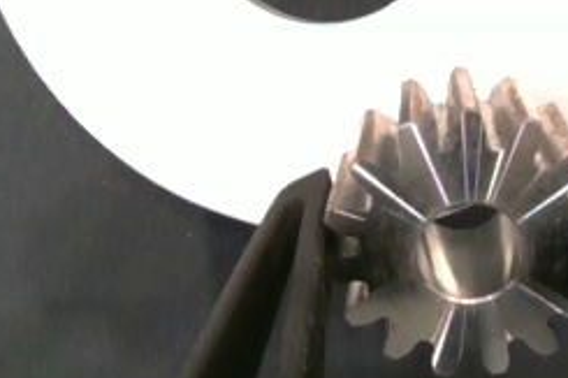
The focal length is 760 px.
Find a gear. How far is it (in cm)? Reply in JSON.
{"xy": [469, 200], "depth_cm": 10.5}
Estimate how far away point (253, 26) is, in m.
0.147
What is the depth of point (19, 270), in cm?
17.8
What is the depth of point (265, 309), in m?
0.095
